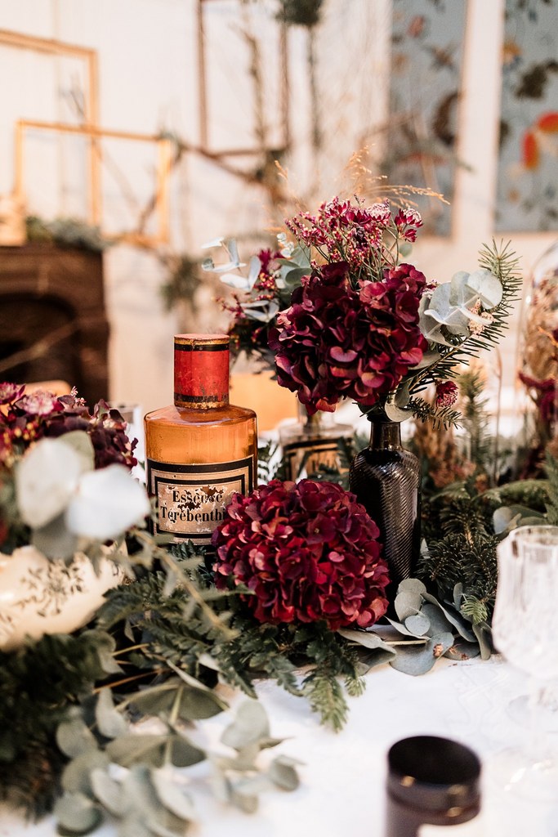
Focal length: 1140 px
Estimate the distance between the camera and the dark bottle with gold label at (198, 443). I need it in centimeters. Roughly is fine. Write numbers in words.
ninety-five centimetres
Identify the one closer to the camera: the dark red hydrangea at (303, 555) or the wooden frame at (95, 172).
the dark red hydrangea
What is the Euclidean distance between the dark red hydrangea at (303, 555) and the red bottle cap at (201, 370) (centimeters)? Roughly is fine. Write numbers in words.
nineteen centimetres
